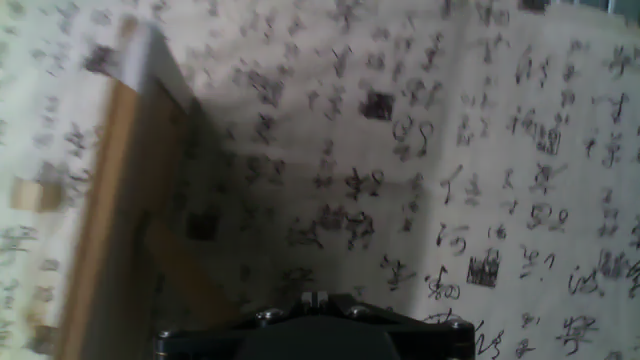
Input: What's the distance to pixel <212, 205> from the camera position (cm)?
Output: 49.1 cm.
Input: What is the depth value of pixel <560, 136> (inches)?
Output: 19.3 in.
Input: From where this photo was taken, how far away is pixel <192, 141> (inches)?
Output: 19.3 in.
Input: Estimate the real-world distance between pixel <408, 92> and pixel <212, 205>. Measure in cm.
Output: 24.6 cm.
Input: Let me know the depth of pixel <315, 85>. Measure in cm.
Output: 49.2 cm.
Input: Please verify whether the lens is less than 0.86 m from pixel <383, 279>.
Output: Yes.
